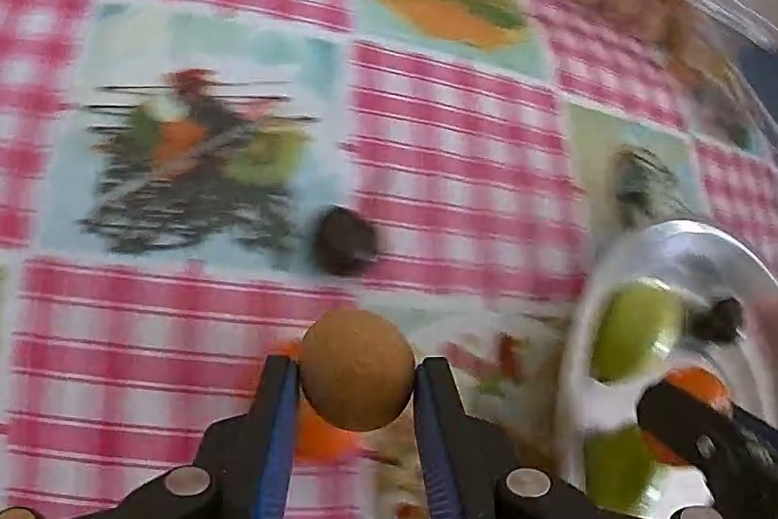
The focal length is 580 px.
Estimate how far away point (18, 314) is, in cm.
17.5
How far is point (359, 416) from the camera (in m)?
0.12
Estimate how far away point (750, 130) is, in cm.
39.6
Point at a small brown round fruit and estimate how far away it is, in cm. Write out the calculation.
Pixel: (351, 357)
Edge pixels: (356, 309), (356, 431)
Size in the image = 431 - 309 = 122 px
True size ~ 2.7 cm
Distance from the camera = focal length * true size / size in the image = 580 * 2.7 / 122 = 12.8 cm
